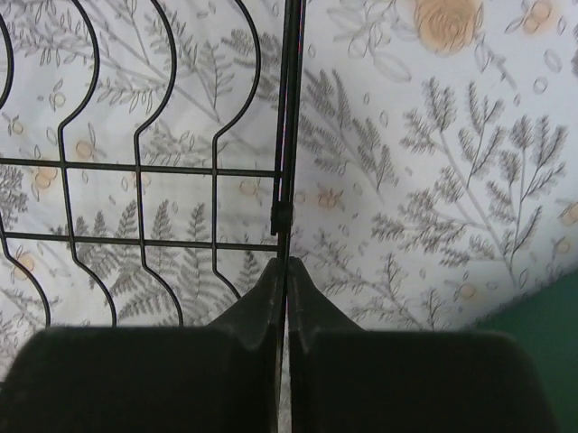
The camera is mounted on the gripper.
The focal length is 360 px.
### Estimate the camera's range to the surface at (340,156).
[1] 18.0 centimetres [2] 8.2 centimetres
1

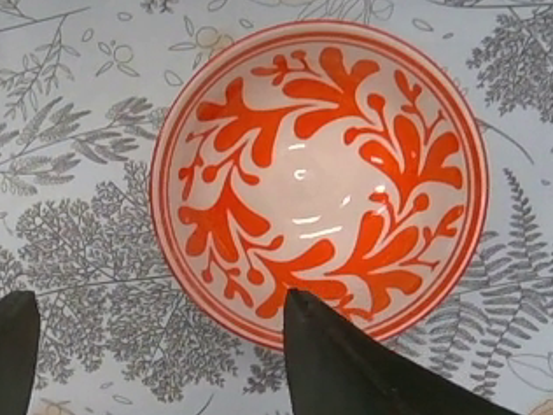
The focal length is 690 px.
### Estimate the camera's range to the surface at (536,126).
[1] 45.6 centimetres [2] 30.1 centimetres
2

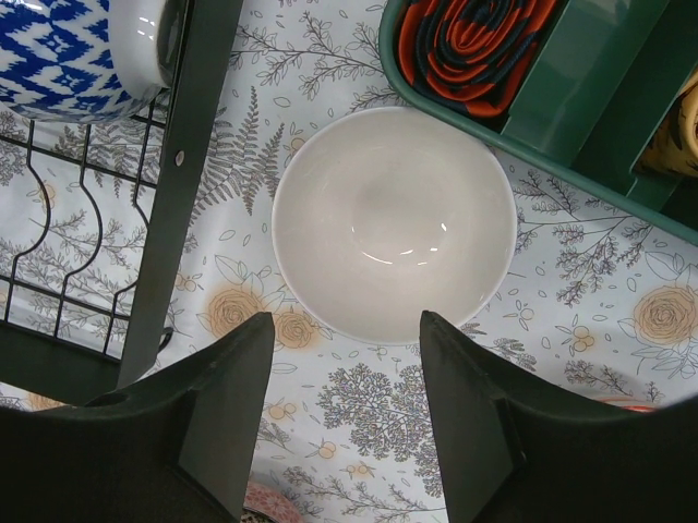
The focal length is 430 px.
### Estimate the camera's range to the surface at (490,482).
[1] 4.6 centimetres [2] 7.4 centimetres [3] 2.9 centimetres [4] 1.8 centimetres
2

